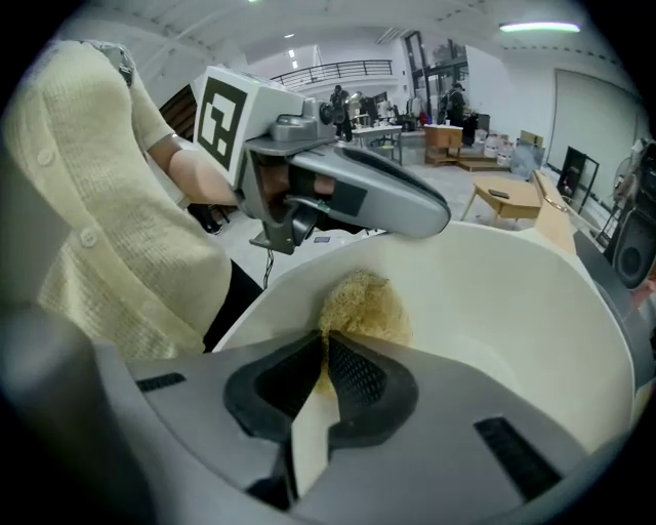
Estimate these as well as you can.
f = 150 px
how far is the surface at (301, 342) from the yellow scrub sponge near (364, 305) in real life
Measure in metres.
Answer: 0.062
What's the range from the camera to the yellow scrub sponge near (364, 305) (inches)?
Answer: 4.9
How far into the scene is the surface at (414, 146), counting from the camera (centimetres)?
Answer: 257.9
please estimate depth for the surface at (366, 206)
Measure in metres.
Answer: 0.082
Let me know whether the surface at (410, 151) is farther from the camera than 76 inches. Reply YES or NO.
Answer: YES
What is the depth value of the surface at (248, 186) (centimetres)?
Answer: 8.9
